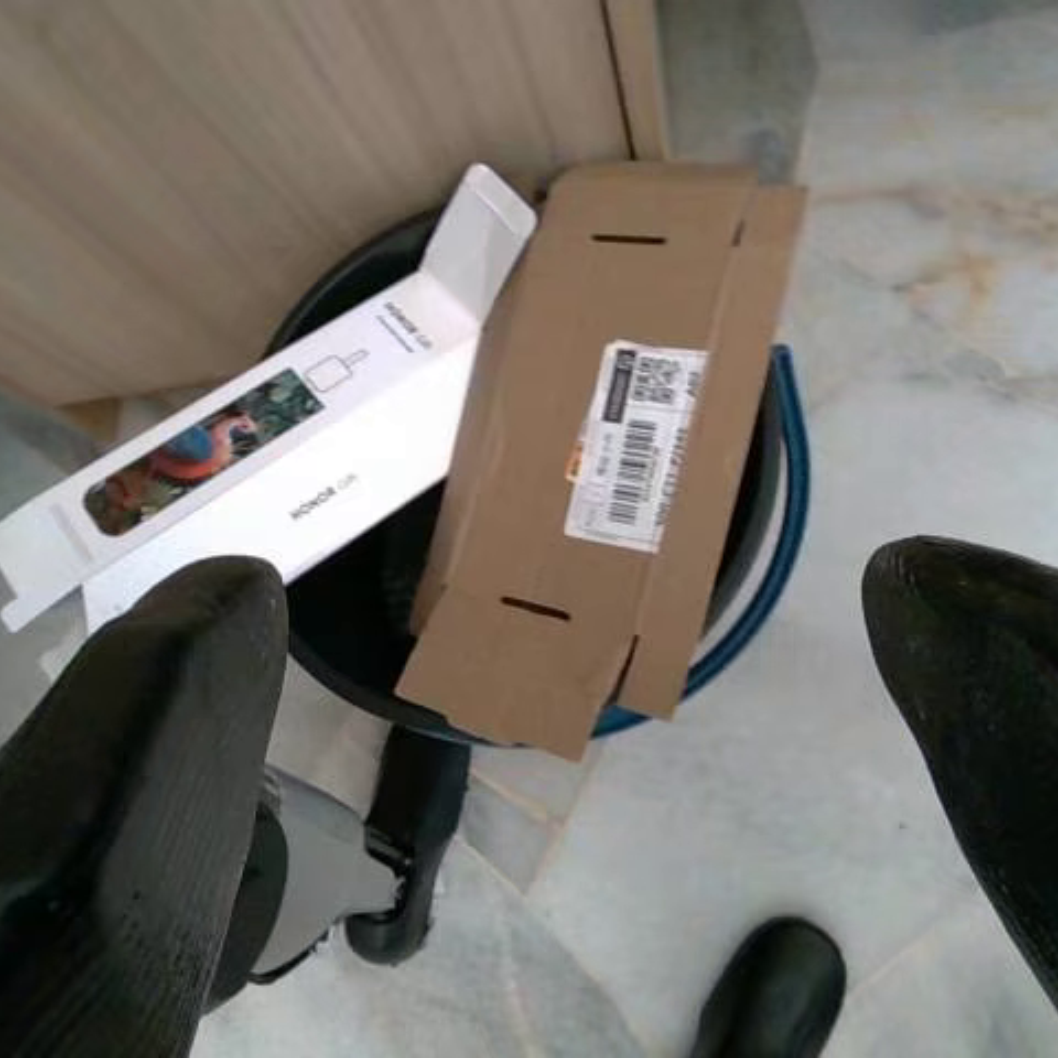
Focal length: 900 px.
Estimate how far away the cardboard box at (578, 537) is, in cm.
40.5
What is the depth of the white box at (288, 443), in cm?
51.0
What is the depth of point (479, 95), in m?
0.45
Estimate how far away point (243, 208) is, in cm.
54.1
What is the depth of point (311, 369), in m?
0.51
